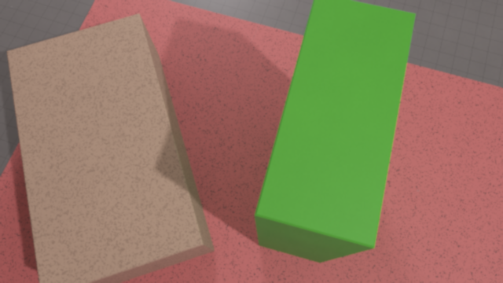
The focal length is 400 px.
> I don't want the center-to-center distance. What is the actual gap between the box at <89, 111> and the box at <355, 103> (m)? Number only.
0.038
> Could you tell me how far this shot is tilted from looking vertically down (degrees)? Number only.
19
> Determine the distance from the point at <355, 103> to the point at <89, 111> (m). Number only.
0.213
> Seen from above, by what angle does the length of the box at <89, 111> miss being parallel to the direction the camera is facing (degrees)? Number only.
13
